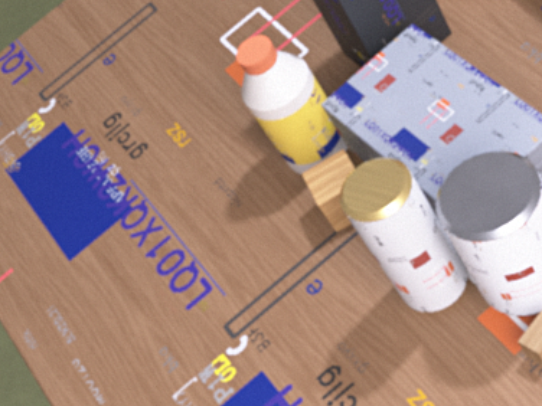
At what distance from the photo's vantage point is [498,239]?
0.845 meters

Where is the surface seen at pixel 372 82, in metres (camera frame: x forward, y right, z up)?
(1.034, 0.082, 0.097)

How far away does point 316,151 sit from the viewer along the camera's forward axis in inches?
42.01

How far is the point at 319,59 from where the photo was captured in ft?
3.820

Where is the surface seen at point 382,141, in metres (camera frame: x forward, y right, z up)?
(0.994, 0.086, 0.047)

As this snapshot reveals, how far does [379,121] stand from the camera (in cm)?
100.7

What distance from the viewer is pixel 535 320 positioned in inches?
35.18

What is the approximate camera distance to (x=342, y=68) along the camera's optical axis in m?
1.146

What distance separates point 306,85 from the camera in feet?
3.367

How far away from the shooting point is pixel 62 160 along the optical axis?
123.3 cm
